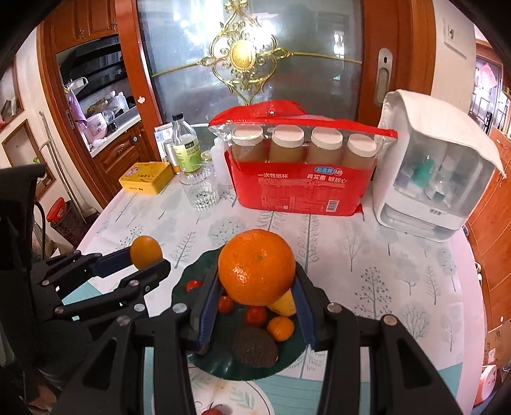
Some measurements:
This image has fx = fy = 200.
Q: Which is the more distant of the dark green wavy plate at 217,362 and the orange at 256,262?
A: That's the dark green wavy plate.
Q: Length of the straight line joining the dark green wavy plate at 217,362 and the orange at 256,262?
A: Looks like 244 millimeters.
Q: open gripper how much for the orange at 256,262?
A: roughly 43 millimeters
